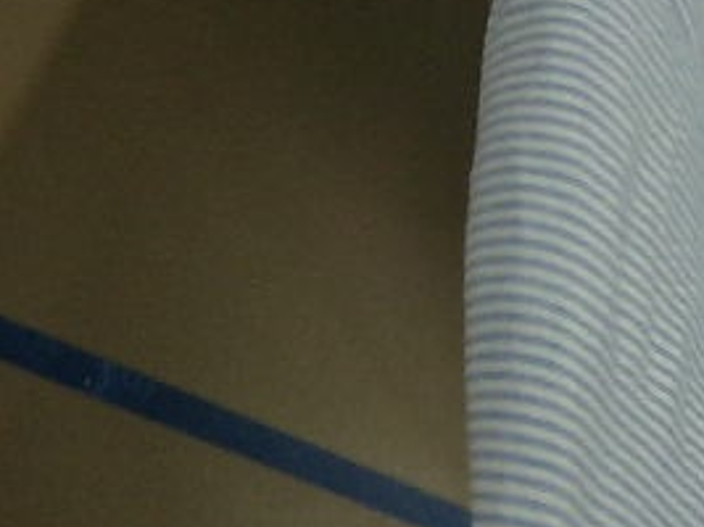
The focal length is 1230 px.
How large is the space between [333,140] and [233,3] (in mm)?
41

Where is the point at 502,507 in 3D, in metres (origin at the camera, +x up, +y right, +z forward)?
(-0.032, 0.020, 0.163)

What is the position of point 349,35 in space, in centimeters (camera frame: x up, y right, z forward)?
(5.5, -0.1, 29.4)

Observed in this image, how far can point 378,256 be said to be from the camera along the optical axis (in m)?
0.31

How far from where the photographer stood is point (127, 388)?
30.1cm

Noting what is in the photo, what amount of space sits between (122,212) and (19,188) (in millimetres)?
24

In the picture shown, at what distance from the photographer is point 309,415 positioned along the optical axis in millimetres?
313

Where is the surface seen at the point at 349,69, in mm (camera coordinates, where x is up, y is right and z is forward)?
(47, -1, 296)

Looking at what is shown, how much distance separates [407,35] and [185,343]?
0.304ft

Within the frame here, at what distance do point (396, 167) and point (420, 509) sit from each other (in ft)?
0.30

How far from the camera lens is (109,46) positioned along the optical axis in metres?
0.28

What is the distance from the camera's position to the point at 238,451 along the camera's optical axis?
0.31 metres

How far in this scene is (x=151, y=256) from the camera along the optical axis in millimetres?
298

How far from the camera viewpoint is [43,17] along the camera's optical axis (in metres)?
0.28

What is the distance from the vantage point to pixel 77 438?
30.0cm

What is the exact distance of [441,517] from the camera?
0.33 metres
